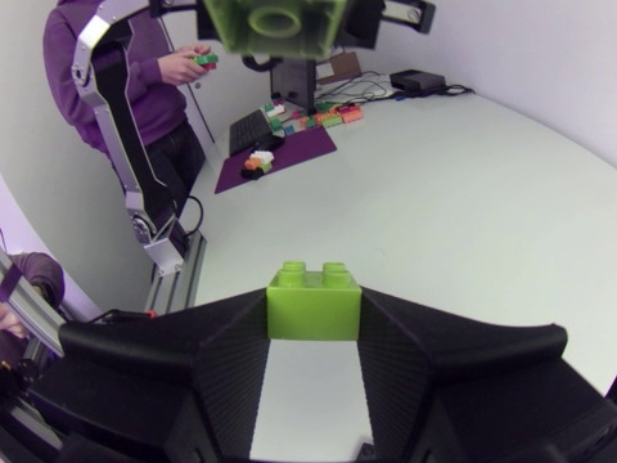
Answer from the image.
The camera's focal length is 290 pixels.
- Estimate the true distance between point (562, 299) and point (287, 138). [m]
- I'd say 0.860 meters.
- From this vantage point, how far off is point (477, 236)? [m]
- It's 0.376 meters away.
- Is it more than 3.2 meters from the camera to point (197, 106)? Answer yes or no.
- no
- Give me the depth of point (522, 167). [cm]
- Looks like 45.0 centimeters.
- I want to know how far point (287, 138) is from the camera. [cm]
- 91.7 centimeters.
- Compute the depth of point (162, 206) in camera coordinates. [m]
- Maybe 0.465 meters.
